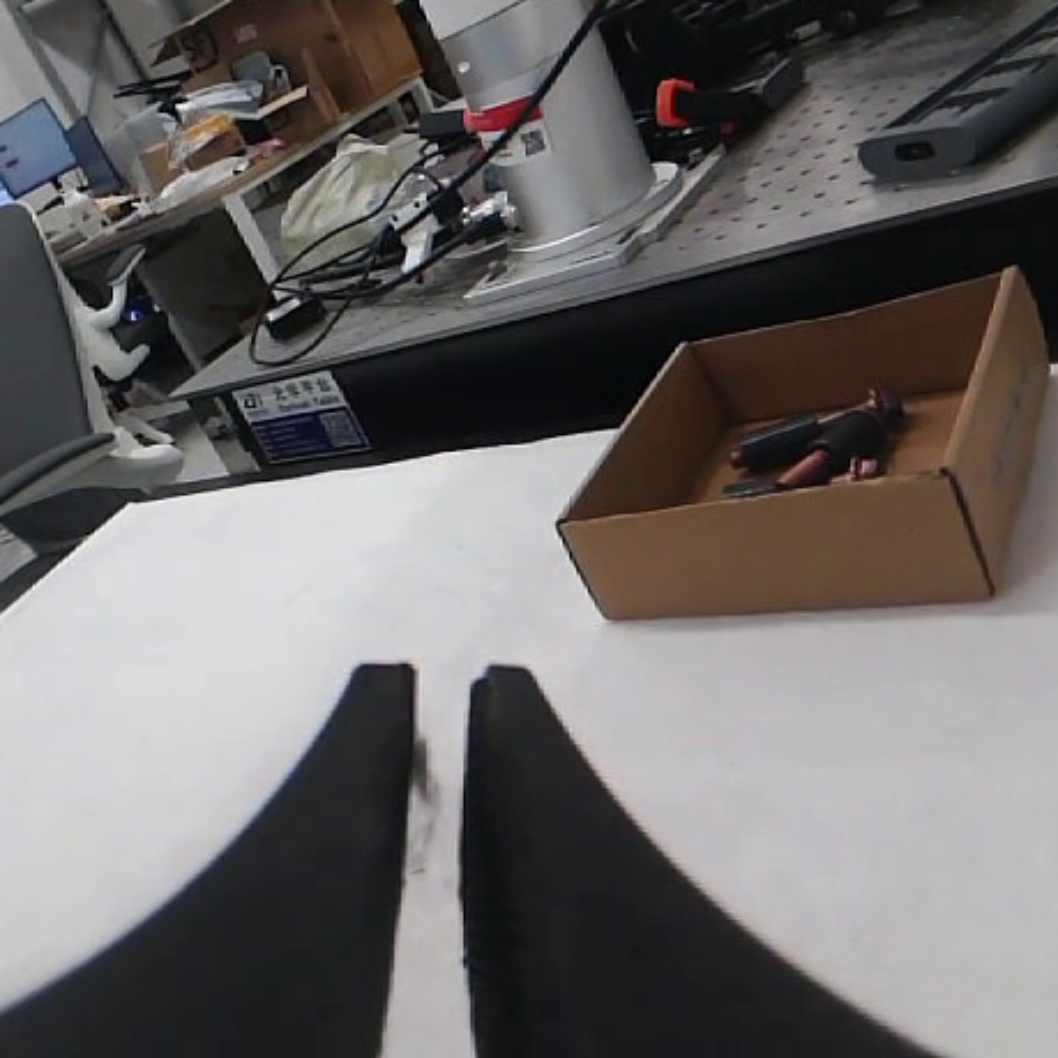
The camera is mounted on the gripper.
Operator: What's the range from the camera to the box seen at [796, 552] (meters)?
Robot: 0.394 m
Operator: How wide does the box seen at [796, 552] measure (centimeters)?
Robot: 18.4 cm
